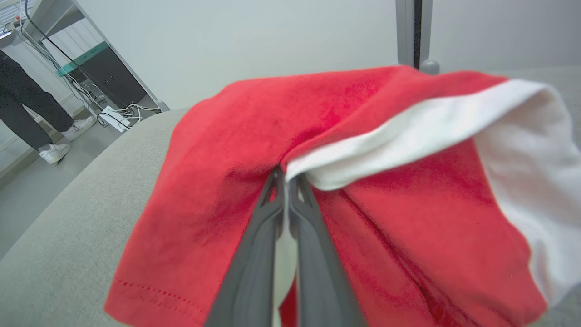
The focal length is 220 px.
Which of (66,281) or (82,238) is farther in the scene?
(82,238)

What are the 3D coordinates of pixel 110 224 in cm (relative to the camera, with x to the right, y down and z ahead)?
(-21.8, 8.0, 26.5)

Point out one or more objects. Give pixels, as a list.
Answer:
- red garment (236, 149)

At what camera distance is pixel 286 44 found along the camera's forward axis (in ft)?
1.917

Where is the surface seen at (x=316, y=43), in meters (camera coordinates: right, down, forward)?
(0.068, -0.289, 0.550)

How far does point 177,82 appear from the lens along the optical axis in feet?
2.854

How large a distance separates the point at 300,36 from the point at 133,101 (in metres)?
2.090

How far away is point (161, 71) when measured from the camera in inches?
33.65

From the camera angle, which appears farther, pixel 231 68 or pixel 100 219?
pixel 231 68

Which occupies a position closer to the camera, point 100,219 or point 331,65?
point 100,219

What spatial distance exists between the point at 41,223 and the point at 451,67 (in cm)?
83.9

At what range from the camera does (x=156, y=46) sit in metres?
0.763

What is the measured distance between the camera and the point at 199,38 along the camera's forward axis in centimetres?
67.2

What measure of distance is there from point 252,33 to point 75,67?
6.042ft

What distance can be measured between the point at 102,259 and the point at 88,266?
2.2cm

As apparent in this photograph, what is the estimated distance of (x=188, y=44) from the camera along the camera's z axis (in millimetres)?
706

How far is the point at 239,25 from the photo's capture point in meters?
0.592

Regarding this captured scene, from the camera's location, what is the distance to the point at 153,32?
717 mm
